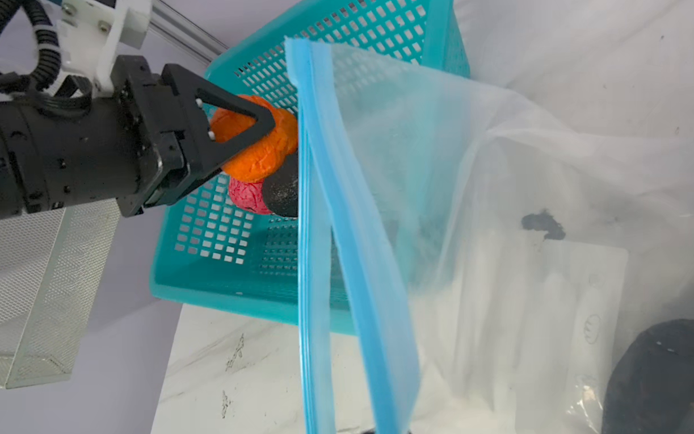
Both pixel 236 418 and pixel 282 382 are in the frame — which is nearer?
pixel 282 382

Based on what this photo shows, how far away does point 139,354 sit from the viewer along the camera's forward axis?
2.006 ft

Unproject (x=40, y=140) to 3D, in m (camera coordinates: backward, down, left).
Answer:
(-0.213, -0.036, 0.156)

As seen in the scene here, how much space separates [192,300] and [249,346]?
0.131 meters

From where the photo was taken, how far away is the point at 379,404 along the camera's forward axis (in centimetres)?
7.7

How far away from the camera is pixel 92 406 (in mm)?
571

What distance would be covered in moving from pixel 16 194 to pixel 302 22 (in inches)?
10.09

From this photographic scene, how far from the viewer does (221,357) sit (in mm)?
492

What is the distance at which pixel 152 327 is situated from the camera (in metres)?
0.624

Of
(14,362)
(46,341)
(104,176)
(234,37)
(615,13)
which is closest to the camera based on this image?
(104,176)

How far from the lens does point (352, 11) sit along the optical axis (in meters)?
0.337

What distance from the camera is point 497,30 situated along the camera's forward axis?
0.327m

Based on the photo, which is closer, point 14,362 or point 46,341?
point 14,362

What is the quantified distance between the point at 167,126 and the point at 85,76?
67mm

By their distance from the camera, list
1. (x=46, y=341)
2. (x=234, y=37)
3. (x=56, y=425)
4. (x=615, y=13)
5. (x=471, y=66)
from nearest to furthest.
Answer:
(x=615, y=13), (x=471, y=66), (x=46, y=341), (x=56, y=425), (x=234, y=37)

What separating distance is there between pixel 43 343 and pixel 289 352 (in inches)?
9.58

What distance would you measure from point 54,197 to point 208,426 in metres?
0.347

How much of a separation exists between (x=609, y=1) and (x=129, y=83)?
1.053ft

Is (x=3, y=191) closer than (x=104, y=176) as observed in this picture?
Yes

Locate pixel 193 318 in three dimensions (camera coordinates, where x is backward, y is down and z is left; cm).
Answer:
(-56.9, 13.8, 21.7)

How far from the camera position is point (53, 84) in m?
0.241

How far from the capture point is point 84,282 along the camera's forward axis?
44.2 centimetres

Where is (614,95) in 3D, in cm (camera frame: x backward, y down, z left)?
(-24.2, -7.6, -18.0)
